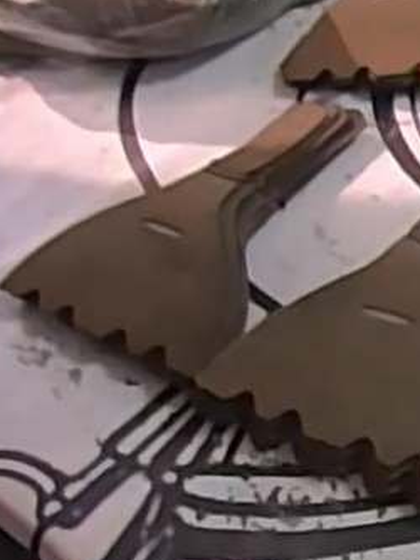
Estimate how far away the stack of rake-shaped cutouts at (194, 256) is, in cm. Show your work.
Edge pixels: (17, 297), (359, 112)
True size ≈ 23.8 cm
Apparent size = √((359 − 17)² + (297 − 112)²) = 389 px
Focal length ≈ 1020 px
Distance = focal length × true size ÷ apparent size = 1020 × 23.8 ÷ 389 = 62.4 cm
